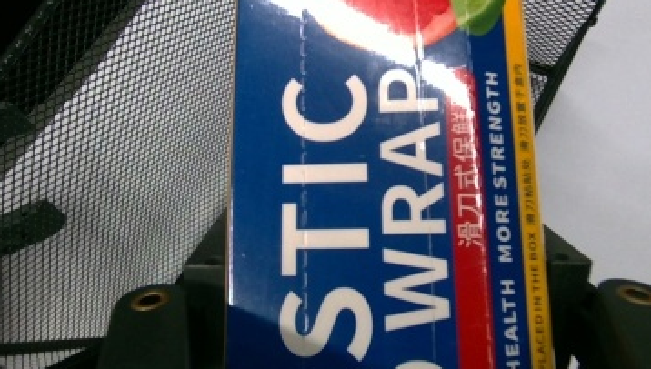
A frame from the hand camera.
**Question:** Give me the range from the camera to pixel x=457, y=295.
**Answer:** Pixel x=457, y=295 appears at a camera distance of 0.068 meters.

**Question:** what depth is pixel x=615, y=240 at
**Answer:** The z-distance from the camera to pixel x=615, y=240 is 0.222 meters.

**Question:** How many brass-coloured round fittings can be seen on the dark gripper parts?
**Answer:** There are two brass-coloured round fittings.

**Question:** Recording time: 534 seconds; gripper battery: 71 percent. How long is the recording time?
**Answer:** 534 seconds

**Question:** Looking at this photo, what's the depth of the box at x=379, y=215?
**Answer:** The box at x=379, y=215 has a depth from the camera of 0.071 meters.

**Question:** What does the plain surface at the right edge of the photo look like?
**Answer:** It is a smooth, pale whitish-grey surface.

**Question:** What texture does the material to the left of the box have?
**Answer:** A fine see-through mesh

